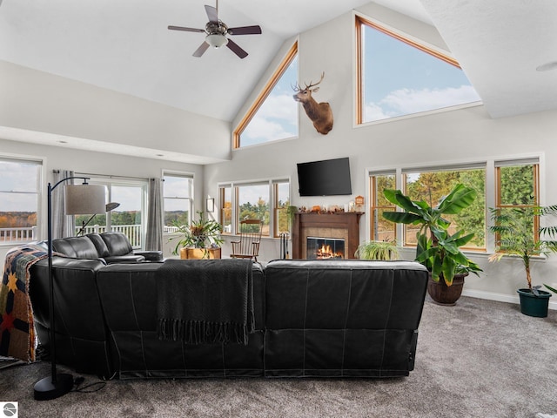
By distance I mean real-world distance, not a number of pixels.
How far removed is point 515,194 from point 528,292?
4.42ft

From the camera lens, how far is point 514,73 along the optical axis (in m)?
3.24

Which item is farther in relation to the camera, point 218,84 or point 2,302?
point 218,84

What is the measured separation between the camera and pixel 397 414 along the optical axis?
202 cm

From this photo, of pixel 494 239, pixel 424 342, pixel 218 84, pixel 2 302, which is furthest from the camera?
pixel 218 84

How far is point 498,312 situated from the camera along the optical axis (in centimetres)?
419

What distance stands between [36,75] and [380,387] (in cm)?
647

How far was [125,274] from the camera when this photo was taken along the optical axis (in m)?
2.23

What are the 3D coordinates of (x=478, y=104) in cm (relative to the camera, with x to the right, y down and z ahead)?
(290, -152, 482)

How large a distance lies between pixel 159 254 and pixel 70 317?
3.50 metres

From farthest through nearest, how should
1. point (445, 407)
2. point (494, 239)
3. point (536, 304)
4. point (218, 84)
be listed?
point (218, 84) → point (494, 239) → point (536, 304) → point (445, 407)

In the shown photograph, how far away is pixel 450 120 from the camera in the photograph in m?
5.11

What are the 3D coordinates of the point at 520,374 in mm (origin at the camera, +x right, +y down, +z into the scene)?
(1872, 1279, 2574)

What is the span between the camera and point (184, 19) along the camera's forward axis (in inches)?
229

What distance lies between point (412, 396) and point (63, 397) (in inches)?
91.4

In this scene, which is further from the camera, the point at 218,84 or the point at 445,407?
the point at 218,84

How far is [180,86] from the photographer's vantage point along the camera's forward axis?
687cm

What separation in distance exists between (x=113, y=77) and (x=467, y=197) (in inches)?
242

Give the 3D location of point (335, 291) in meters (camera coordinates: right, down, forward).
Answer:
(0.39, 0.56, 2.25)

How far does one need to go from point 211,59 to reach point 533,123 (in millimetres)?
5574

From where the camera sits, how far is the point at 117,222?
7.47 meters

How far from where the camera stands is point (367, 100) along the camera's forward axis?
6145 millimetres
